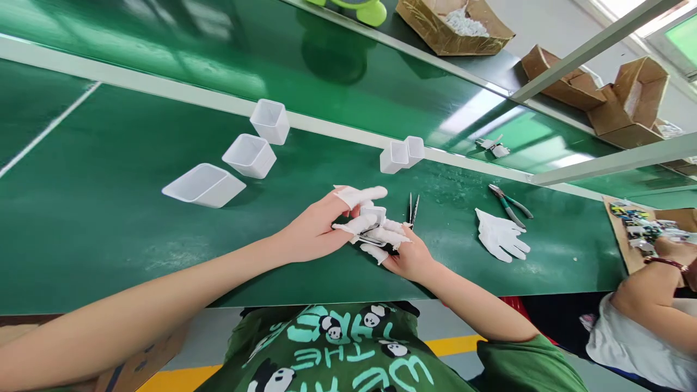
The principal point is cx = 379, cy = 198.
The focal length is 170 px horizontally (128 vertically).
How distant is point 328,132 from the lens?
0.303m

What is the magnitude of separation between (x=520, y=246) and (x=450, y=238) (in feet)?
0.608

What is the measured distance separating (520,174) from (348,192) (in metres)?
0.526

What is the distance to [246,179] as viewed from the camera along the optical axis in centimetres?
25.5

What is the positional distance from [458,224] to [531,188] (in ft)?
1.007

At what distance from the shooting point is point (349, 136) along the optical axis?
12.16 inches

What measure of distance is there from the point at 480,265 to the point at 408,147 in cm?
32.7

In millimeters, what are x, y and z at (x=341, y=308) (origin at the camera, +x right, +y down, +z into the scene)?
(-63, 240, 279)

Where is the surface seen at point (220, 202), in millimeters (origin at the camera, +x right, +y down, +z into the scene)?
(-206, 6, 219)

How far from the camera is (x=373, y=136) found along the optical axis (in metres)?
0.319

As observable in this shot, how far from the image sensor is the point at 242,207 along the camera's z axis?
24.5 cm

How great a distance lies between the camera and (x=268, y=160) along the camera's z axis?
0.251 metres

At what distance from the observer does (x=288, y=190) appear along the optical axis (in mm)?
264

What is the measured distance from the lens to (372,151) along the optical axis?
0.338 meters

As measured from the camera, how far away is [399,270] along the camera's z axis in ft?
0.764

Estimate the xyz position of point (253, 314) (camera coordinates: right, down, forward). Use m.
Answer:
(-0.246, 0.299, 0.330)
